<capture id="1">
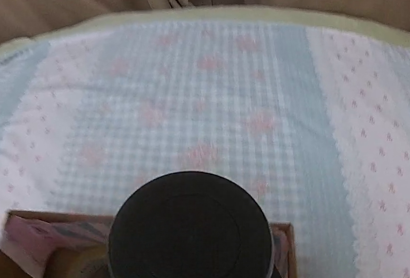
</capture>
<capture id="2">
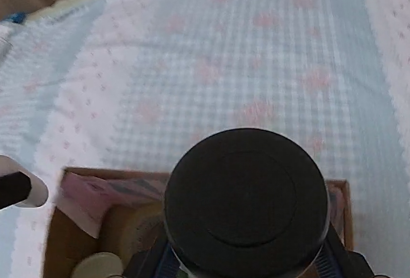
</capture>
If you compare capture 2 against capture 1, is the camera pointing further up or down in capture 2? Down
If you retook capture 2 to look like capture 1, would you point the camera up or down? Up
